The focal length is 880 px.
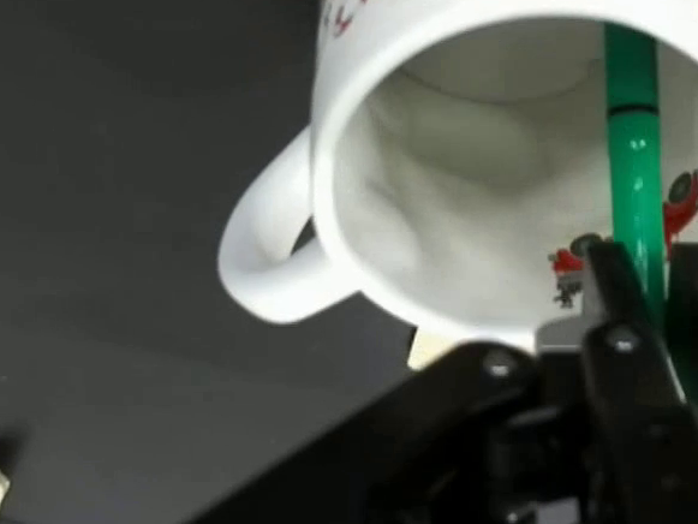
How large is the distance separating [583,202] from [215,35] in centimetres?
12.4

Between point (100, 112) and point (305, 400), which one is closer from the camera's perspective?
point (100, 112)

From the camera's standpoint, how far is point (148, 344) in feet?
1.23

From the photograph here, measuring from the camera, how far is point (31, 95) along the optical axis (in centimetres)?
29.0

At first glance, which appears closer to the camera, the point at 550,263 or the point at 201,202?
the point at 550,263

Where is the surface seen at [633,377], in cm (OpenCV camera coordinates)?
(3.7, 1.5, 11.3)

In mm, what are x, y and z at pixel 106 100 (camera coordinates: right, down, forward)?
(-75, -51, 290)

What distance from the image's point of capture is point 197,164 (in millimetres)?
306

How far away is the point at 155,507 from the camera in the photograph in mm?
466

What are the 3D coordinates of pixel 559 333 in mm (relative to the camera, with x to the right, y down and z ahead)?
(34, 12, 142)

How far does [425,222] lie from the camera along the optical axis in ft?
0.69

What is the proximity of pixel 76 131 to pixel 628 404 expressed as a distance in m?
0.24

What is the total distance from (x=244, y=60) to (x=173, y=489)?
0.827ft

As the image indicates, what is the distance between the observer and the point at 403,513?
10.0 cm

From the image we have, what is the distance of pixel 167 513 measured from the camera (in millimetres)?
470

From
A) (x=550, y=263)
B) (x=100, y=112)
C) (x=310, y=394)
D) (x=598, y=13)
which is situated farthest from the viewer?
(x=310, y=394)

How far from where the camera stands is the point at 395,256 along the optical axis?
196mm

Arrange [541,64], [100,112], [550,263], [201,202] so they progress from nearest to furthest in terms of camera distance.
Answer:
[550,263] < [541,64] < [100,112] < [201,202]

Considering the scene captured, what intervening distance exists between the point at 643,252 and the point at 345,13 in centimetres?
7.4

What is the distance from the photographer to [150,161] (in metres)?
0.31

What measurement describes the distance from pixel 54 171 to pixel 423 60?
13.4cm

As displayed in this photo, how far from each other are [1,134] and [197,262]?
0.08 m

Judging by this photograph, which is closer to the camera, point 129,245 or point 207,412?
point 129,245
